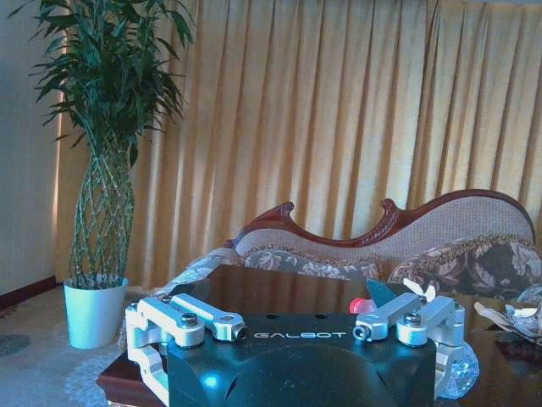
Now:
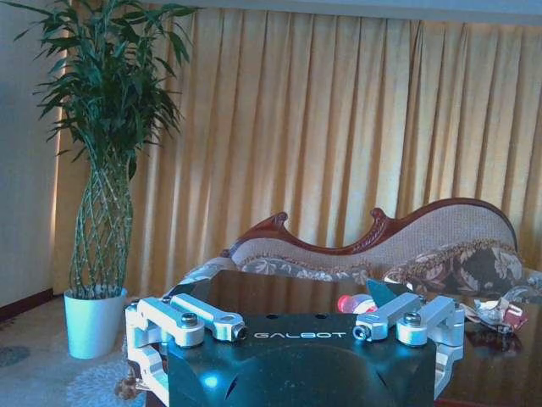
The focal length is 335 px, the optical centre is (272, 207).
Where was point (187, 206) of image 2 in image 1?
[191, 194]
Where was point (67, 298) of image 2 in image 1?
[67, 287]
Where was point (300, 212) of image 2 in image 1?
[307, 202]
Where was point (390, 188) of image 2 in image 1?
[401, 178]
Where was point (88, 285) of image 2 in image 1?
[88, 274]
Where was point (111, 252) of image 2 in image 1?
[112, 241]
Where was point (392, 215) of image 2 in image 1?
[403, 207]
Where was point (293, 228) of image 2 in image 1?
[299, 219]
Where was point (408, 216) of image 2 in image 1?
[420, 208]
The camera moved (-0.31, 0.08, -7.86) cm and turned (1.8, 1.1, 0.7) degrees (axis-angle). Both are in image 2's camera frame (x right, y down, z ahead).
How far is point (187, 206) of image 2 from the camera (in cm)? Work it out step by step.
Match in image 1: (191, 194)
Lens distortion: small
With the camera's turn undone = (191, 194) rotated by (-1.8, -1.1, -0.7) degrees = (184, 206)
Shift in x = 184 − 187 = -3 px, too small to triangulate
Depth ≈ 258.3 cm
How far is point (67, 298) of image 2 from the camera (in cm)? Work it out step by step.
Match in image 1: (67, 287)
Lens distortion: small
With the camera's turn undone = (67, 287) rotated by (-1.8, -1.1, -0.7) degrees = (57, 302)
Shift in x = 57 − 67 = -10 px
Pixels from centre = 57 − 272 = -215 px
Depth = (focal length × move right − pixels from centre × move ahead) ÷ shift = (335 × (-0.31) − (-215) × (-7.86)) ÷ (-10) = (-103.85 − 1689.9) ÷ (-10) = -1793.75 ÷ (-10) = 179.4 cm
